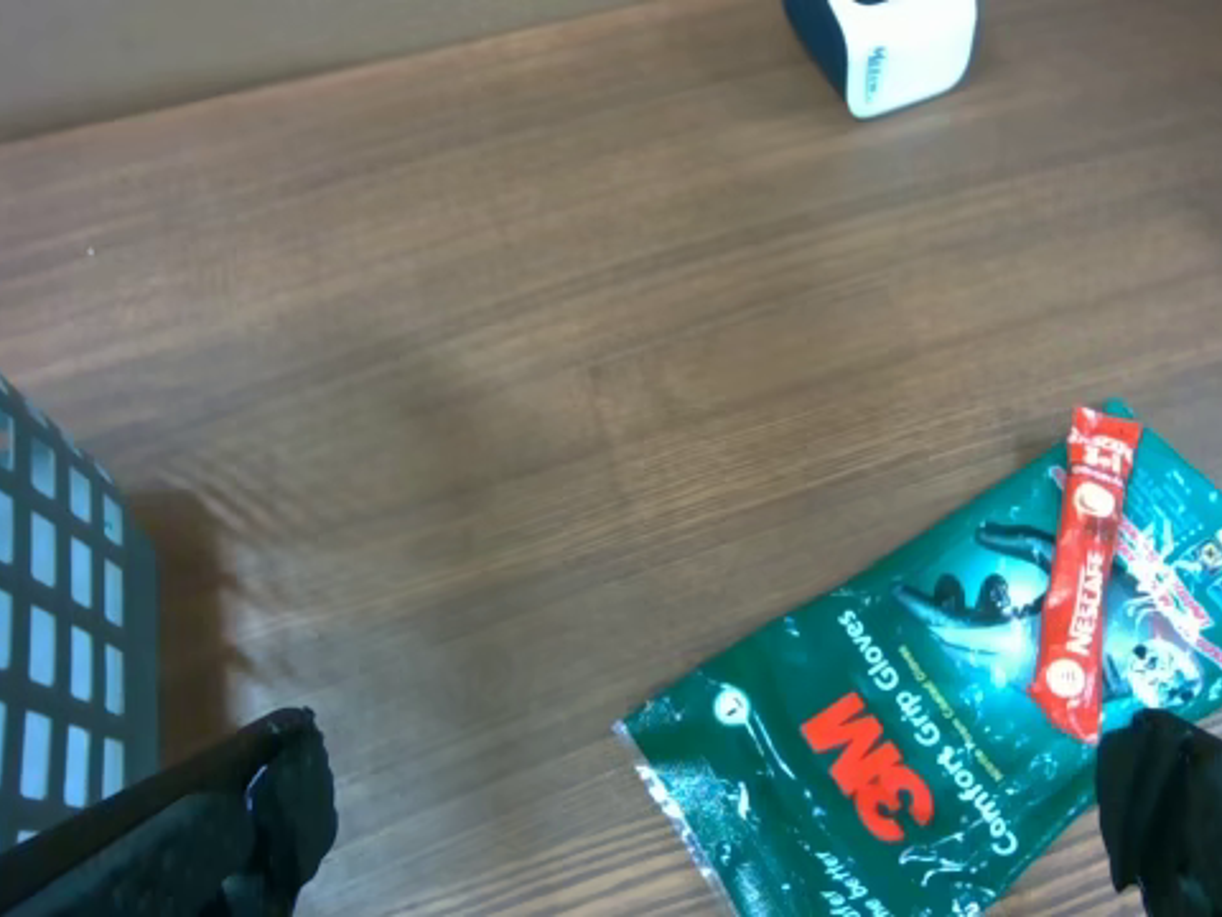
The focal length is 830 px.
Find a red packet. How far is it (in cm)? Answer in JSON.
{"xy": [1067, 686], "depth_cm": 34.3}
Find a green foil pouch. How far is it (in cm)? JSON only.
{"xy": [864, 775], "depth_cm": 32.8}
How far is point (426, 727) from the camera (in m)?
0.355
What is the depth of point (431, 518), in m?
0.398
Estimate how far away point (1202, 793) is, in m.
0.080
